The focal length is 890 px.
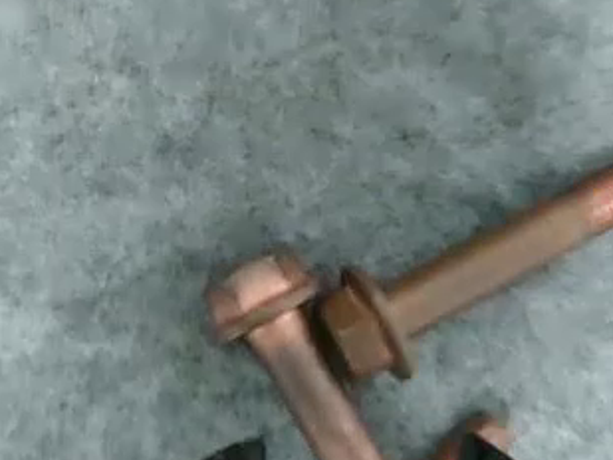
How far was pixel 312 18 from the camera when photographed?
0.15 m

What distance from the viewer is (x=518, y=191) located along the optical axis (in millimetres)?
156

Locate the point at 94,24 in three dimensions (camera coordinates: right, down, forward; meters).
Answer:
(-0.033, -0.032, 0.145)

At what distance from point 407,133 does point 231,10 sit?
0.04 metres

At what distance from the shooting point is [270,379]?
0.498ft

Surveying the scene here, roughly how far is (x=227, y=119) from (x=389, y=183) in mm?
29

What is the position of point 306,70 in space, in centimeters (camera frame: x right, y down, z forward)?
(0.0, -2.6, 15.0)

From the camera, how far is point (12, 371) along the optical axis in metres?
0.14

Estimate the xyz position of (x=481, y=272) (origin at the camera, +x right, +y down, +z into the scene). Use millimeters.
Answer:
(28, 7, 145)

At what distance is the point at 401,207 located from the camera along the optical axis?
15.3cm

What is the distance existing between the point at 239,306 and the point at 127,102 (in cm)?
3.8

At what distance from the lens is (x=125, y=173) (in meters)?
0.15

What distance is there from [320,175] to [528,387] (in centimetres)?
5.4

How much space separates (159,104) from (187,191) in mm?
14

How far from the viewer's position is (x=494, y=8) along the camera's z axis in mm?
155

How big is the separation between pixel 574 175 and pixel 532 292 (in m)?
0.02

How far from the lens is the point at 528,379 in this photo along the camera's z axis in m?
0.16

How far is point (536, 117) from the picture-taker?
15.6 cm
